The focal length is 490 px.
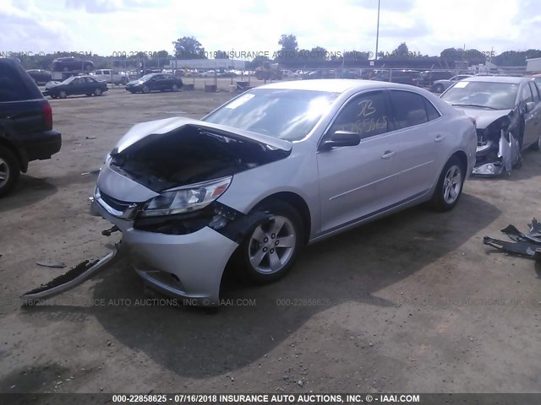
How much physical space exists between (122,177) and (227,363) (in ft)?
6.03

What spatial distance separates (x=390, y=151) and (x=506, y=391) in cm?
273

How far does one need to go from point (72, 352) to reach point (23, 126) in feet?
15.7

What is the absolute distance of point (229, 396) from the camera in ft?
9.43

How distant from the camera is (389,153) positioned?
5.09m

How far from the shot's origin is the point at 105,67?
66625 mm

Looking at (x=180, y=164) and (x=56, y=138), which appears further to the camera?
(x=56, y=138)

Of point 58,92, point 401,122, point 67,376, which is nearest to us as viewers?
point 67,376

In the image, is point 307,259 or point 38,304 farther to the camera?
point 307,259

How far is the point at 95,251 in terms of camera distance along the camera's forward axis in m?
4.92

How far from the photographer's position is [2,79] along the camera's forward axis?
22.2 ft

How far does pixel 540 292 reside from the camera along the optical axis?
4203 mm

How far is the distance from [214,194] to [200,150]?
1.93 feet

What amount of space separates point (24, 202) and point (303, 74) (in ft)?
95.7

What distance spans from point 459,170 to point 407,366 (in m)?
3.86

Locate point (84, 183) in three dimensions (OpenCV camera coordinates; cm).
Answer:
(-284, -29, 754)

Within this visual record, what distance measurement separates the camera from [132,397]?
2.85m

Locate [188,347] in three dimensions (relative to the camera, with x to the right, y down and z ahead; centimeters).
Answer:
(-55, 98, 332)

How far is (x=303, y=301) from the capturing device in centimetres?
396

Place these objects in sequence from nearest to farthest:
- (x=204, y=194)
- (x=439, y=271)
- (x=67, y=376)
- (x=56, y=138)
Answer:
(x=67, y=376) < (x=204, y=194) < (x=439, y=271) < (x=56, y=138)

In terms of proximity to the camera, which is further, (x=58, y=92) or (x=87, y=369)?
(x=58, y=92)

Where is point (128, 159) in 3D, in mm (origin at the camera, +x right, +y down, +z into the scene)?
(-1239, -379, 4293)

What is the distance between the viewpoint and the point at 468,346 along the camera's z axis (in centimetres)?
339
